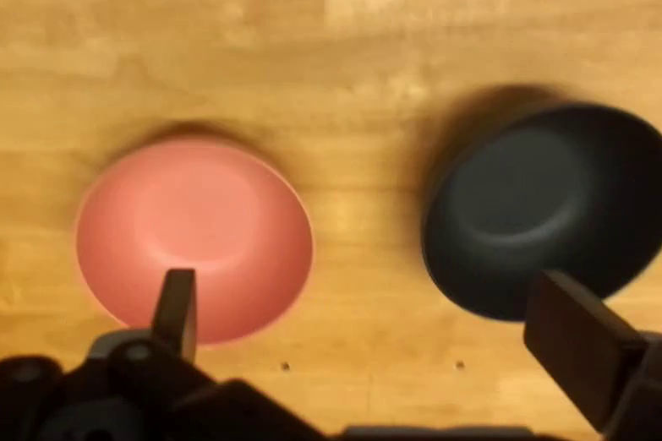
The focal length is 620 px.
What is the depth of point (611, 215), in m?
0.465
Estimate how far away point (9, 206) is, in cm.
49.6
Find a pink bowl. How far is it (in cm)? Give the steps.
Pixel: (192, 206)
Edge pixels: (78, 211), (310, 265)
Size in pixels = √((310 − 78)² + (265 − 211)²) = 238 px
Actual size ≈ 17.3 cm
Depth = focal length × actual size / size in pixels = 620 × 17.3 / 238 = 45.1 cm
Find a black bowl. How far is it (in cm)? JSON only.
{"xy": [556, 198], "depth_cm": 48.0}
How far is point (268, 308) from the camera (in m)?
0.483
